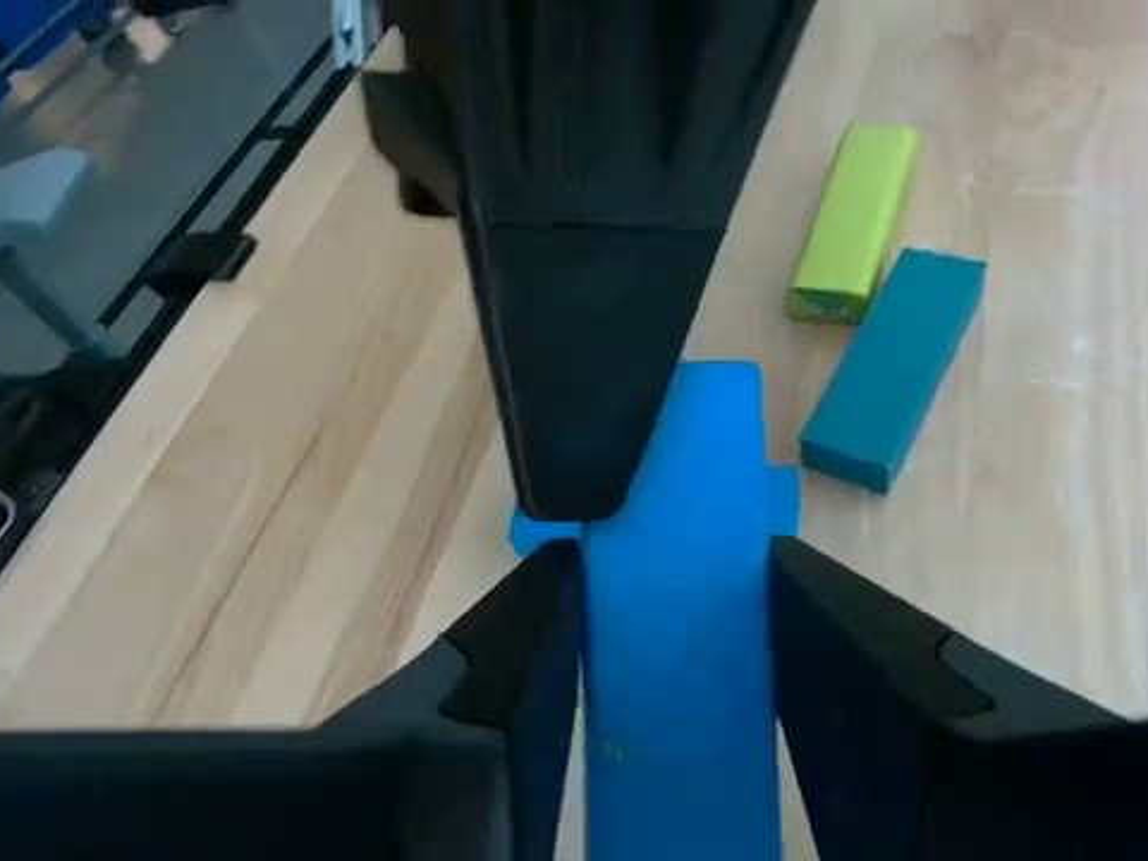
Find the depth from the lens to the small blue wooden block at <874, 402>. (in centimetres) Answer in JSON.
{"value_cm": 20.1}
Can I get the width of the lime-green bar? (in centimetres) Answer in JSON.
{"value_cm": 2.4}
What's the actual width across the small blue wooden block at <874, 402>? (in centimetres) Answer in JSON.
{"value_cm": 2.5}
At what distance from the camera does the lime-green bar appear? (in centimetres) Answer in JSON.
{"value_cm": 24.1}
